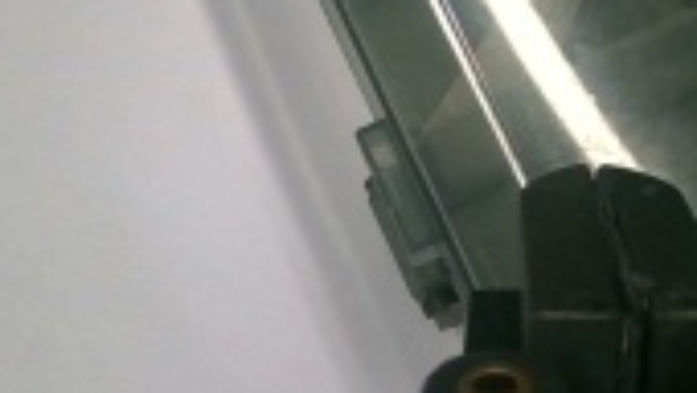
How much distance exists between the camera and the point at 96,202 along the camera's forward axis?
196 mm

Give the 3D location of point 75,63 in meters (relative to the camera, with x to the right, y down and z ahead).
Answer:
(-0.057, -0.029, 0.205)

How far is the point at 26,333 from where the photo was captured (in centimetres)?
19.2

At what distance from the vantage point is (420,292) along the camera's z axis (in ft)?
0.474

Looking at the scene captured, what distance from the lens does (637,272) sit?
0.259 ft

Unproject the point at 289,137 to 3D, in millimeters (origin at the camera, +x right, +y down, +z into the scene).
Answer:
(-11, -12, 190)

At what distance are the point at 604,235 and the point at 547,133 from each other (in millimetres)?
52

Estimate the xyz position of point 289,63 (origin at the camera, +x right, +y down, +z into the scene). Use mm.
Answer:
(-11, -28, 194)

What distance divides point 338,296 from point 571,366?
0.106 metres

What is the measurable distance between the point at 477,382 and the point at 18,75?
0.162 metres

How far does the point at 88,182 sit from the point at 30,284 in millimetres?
23

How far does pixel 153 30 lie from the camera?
0.203m

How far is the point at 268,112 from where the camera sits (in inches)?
7.58

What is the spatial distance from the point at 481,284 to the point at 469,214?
0.040ft

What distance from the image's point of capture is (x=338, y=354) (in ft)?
0.580

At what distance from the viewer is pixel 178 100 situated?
0.648 ft

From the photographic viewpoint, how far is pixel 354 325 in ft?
0.582
